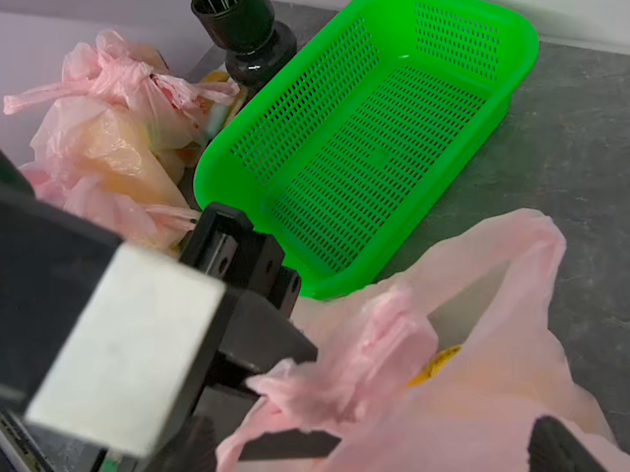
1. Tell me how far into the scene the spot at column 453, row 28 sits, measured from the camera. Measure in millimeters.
508 mm.
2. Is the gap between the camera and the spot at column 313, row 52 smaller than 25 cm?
No.
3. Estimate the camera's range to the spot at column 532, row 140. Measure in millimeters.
Roughly 473 mm from the viewpoint.
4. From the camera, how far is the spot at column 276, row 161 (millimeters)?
Maybe 579 mm.
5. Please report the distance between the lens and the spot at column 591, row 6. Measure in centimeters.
About 47.0 cm from the camera.
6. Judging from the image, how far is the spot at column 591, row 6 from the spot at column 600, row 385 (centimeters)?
Close to 40.0 cm.
